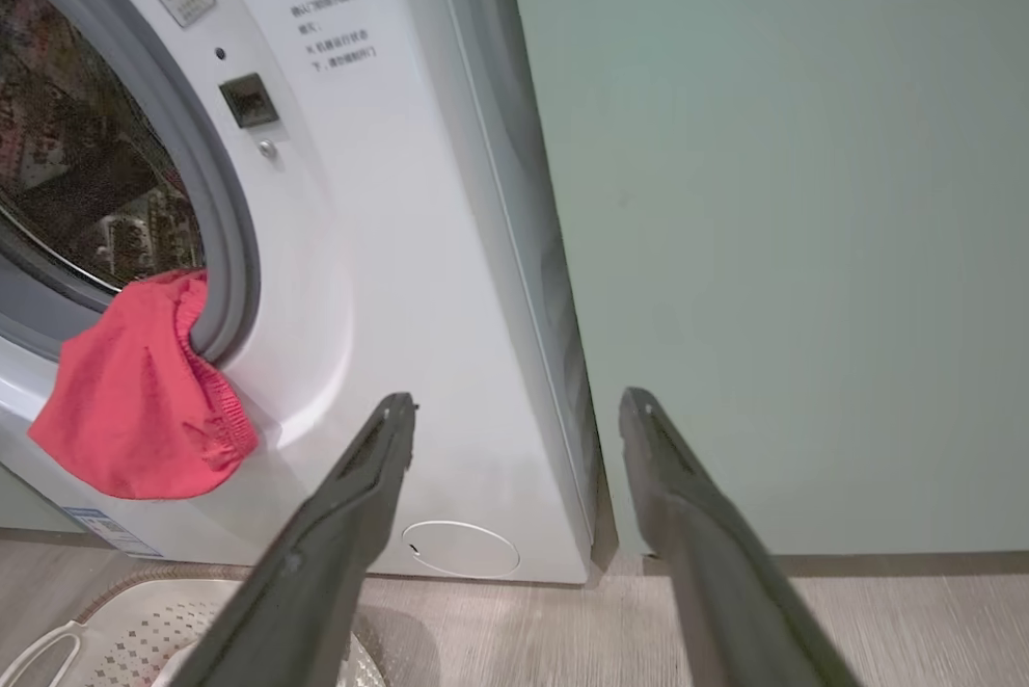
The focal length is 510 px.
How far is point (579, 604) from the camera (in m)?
0.502
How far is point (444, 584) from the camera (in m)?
0.549
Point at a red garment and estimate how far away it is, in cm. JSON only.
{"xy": [141, 425], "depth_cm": 36.9}
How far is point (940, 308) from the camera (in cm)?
24.9
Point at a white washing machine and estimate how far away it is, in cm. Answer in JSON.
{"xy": [261, 93], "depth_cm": 24.1}
